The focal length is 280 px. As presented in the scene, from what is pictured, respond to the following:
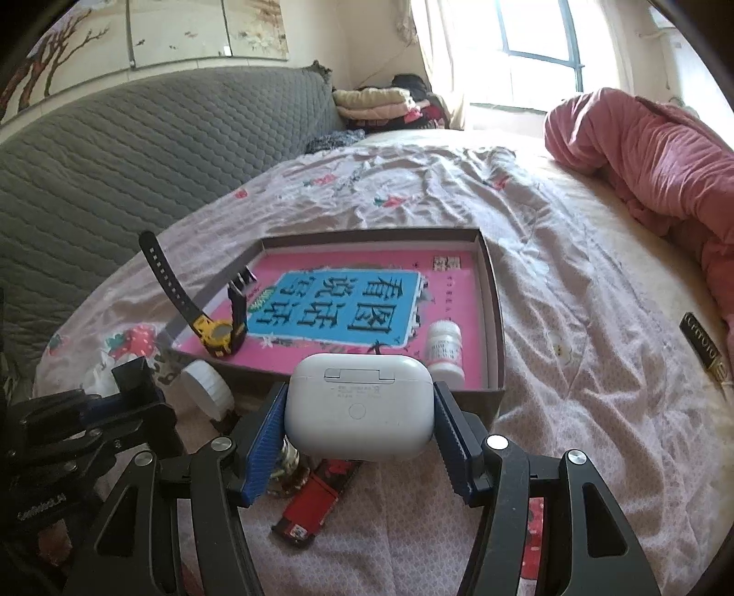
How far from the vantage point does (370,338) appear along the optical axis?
0.752 ft

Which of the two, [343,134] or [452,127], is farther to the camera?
[452,127]

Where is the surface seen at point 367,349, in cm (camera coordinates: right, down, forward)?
(0.4, 2.7, 22.0)

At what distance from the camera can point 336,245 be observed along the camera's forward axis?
35.9 centimetres

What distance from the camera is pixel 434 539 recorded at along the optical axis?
0.112 m

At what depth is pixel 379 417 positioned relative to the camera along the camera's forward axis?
0.313 ft

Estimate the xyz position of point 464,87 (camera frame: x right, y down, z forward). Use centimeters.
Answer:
(86.3, -192.1, 170.1)

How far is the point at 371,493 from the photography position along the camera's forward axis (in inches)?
5.59

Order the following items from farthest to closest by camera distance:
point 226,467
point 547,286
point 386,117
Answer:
point 386,117 → point 547,286 → point 226,467

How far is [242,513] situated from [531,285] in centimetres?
30.2

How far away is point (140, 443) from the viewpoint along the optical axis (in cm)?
9.8

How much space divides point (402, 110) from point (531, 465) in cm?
195.9

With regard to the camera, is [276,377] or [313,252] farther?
[313,252]

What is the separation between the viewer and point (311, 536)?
0.121 metres

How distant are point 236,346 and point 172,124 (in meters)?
0.883

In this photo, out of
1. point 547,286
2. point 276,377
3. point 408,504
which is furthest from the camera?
point 547,286

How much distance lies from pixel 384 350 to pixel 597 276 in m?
0.259

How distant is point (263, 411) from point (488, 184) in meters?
0.594

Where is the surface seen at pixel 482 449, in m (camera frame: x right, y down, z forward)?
(0.037, 0.042, 0.074)

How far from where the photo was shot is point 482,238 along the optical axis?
276 millimetres

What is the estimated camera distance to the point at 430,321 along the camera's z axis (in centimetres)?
23.2

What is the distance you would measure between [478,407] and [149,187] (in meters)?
0.907
